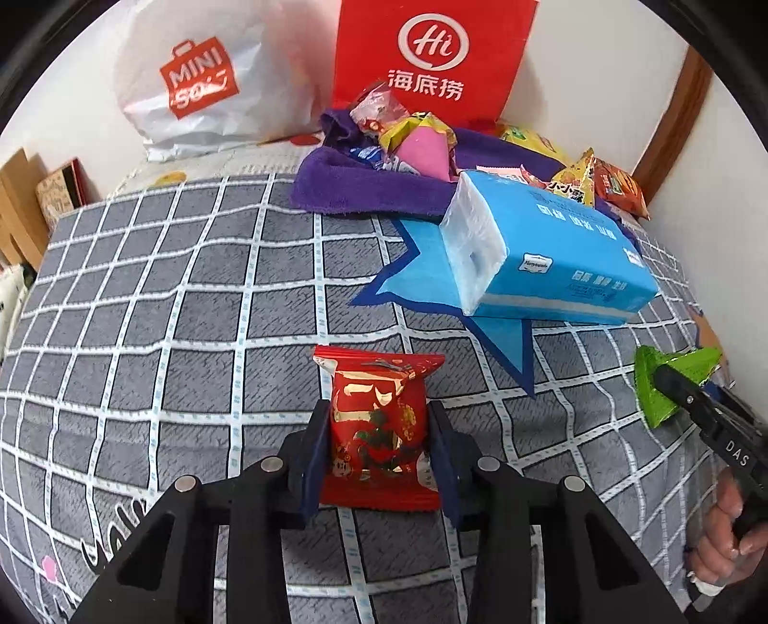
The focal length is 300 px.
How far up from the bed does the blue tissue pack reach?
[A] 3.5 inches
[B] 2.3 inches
[B] 2.3 inches

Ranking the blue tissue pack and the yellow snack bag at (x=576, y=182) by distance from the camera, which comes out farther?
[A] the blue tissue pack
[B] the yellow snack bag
[B] the yellow snack bag

